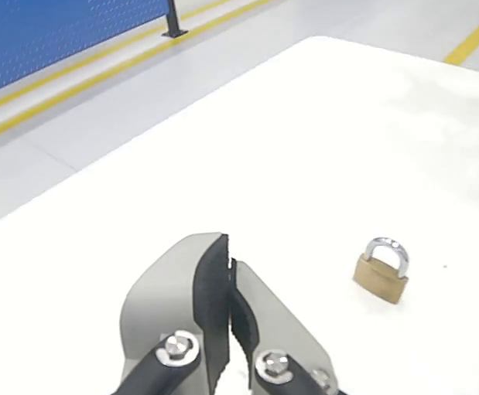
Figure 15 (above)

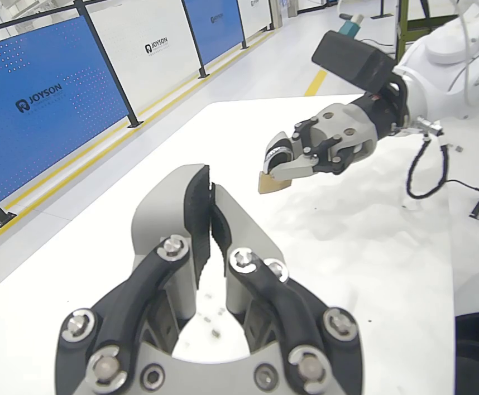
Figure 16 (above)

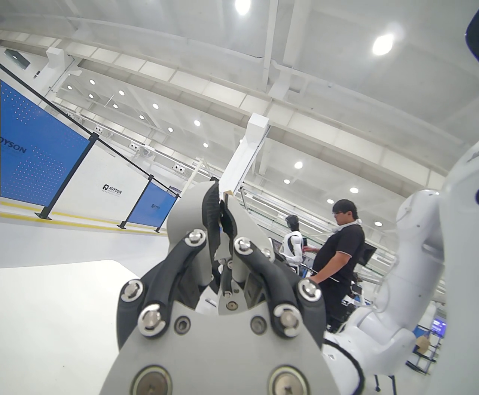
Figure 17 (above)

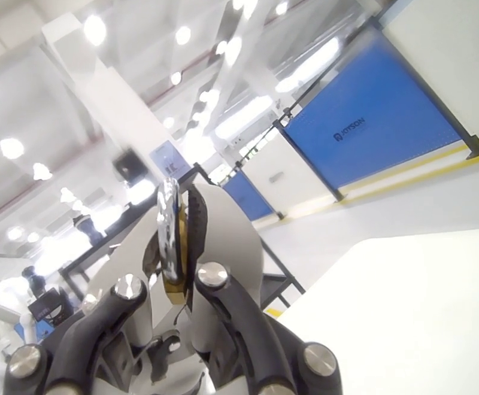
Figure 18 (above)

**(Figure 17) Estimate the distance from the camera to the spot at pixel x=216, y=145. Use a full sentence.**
The scene depth at the spot at pixel x=216, y=145 is 734.7 cm.

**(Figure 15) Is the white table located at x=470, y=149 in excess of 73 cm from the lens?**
no

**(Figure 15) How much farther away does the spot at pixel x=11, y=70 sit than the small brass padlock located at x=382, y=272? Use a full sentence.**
The range offset of the spot at pixel x=11, y=70 beyond the small brass padlock located at x=382, y=272 is 166.2 cm.

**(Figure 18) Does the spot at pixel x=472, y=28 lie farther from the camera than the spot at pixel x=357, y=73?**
no

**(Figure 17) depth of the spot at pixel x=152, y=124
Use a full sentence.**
The scene depth at the spot at pixel x=152, y=124 is 762.7 cm.

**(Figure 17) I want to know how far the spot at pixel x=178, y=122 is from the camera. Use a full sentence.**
The scene depth at the spot at pixel x=178, y=122 is 703.3 cm.

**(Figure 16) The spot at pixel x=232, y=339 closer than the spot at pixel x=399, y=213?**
yes

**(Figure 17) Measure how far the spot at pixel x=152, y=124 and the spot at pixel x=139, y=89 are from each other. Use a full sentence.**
The spot at pixel x=139, y=89 lies at a distance from the spot at pixel x=152, y=124 of about 156.3 cm.

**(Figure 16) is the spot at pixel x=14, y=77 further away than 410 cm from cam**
no

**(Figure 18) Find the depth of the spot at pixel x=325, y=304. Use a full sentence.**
The spot at pixel x=325, y=304 sits 58.7 cm from the camera.

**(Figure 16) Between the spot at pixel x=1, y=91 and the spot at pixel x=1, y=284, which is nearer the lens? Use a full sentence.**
Checking the spot at pixel x=1, y=284 against the spot at pixel x=1, y=91, the one with less depth is the spot at pixel x=1, y=284.

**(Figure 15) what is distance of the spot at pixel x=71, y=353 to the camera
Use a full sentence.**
From the lens, the spot at pixel x=71, y=353 is about 30.2 cm away.

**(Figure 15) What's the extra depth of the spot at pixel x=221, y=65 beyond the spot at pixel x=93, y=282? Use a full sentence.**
Subtracting the depth of the spot at pixel x=93, y=282 from that of the spot at pixel x=221, y=65 gives 185.4 cm.

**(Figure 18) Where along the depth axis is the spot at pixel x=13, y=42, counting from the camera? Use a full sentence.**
Along the camera's viewing axis, the spot at pixel x=13, y=42 is 288.9 cm out.

